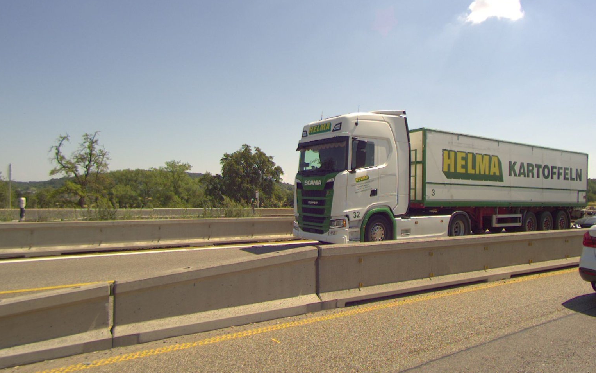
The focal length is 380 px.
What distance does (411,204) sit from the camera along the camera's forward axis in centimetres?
1163

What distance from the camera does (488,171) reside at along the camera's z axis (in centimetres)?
1385

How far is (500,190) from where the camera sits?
46.7 ft

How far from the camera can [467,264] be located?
22.4 feet

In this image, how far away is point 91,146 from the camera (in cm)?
4380

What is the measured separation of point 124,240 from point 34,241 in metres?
2.04

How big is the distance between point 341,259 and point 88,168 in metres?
45.6

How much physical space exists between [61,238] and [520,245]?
34.5ft

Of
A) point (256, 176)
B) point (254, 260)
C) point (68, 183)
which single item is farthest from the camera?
point (256, 176)

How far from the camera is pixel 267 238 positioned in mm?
12770

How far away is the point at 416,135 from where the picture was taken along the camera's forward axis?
38.6 feet

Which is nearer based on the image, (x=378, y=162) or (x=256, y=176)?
(x=378, y=162)

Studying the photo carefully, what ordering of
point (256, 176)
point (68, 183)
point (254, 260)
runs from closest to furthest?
point (254, 260)
point (68, 183)
point (256, 176)

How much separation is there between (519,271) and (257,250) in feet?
21.2

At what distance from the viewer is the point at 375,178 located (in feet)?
35.3

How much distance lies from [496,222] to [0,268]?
1773cm

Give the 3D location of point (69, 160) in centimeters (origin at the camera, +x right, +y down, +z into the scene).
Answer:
(-2539, -278, 4254)

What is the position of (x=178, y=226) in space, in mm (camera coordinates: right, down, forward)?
(-3488, 1140, 11219)

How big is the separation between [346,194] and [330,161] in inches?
50.2

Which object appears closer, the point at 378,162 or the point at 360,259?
the point at 360,259

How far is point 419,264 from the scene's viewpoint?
6135 mm

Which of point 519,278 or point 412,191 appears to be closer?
point 519,278

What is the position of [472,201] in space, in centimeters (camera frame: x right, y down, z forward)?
(602, 50, 1331)
